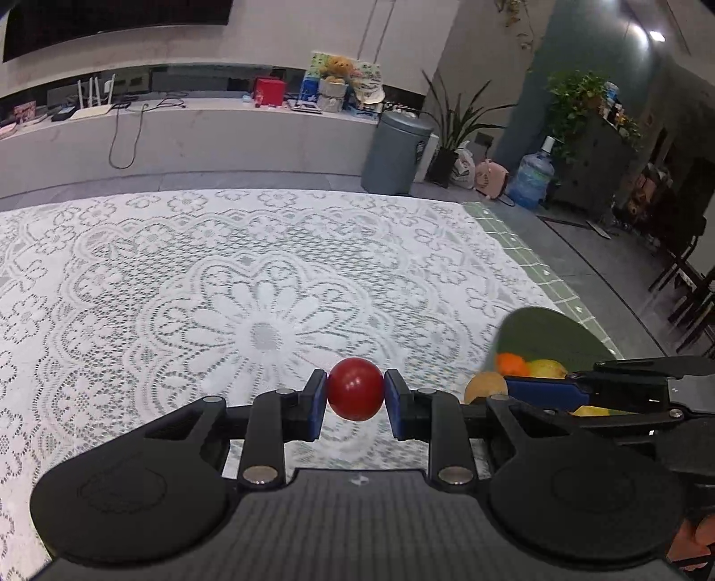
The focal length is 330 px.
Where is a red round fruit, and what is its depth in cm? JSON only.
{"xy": [355, 389], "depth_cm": 14.7}
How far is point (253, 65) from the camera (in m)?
1.291
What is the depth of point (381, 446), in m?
0.245
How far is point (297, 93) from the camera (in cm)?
148.3
